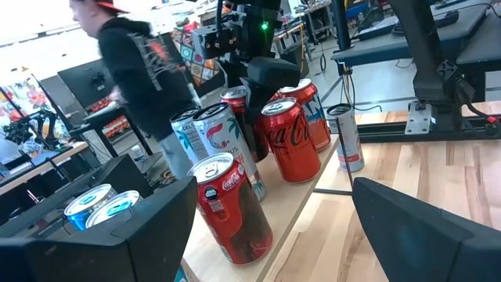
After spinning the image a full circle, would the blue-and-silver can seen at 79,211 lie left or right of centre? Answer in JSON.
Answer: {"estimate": "left"}
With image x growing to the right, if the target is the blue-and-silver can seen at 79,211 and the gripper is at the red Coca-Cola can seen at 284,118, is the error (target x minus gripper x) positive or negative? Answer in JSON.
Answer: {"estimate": "negative"}
